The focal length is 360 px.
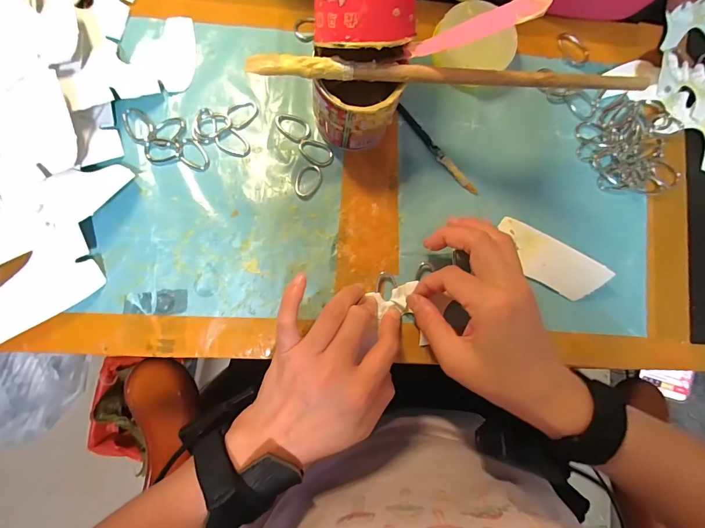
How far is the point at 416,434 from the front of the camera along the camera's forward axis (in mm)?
356

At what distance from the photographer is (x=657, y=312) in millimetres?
323

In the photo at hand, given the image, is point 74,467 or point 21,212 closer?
point 21,212

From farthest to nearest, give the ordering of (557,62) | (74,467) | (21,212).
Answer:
(74,467) → (557,62) → (21,212)

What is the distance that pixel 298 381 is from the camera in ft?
0.802

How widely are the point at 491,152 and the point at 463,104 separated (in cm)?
4.9

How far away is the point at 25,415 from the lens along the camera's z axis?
0.865 meters

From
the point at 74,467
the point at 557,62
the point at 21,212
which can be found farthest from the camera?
the point at 74,467

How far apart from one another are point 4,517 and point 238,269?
48.53 inches

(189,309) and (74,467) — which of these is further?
(74,467)

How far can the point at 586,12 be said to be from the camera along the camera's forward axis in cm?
31.7

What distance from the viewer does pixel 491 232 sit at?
265 mm

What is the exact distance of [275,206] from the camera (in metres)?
0.294

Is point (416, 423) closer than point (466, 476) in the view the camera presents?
No

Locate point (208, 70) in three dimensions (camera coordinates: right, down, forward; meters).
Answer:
(-0.119, -0.161, 0.299)

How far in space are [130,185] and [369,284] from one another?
20.5cm

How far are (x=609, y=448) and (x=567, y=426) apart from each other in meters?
0.032

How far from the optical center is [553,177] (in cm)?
32.0

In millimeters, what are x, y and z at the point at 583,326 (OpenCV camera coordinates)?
(203, 55, 316)

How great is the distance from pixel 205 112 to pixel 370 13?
159 mm

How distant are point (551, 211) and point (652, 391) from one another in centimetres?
28.7

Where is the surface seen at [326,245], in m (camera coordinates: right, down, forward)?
(-0.022, -0.016, 0.300)

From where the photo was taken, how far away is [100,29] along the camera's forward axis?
0.282 metres
